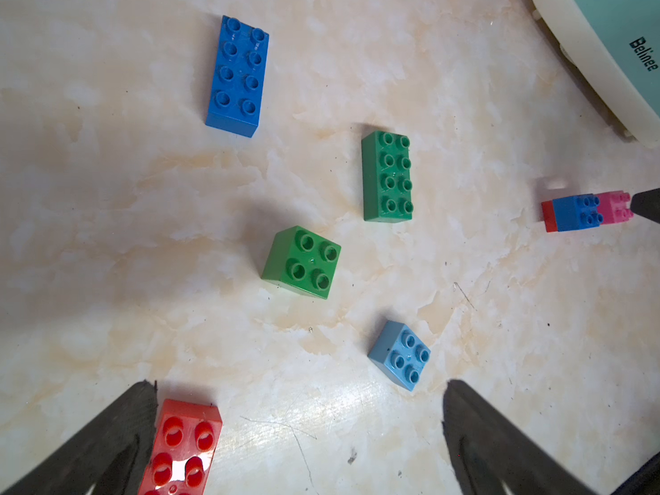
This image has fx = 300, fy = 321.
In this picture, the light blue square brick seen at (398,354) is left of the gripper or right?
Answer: right
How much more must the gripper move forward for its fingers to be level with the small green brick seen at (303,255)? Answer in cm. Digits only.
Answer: 8.4
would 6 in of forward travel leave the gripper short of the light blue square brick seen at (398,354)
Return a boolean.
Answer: false
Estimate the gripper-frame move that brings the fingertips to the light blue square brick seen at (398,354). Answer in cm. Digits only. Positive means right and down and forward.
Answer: 7.2, 7.6, 8.7
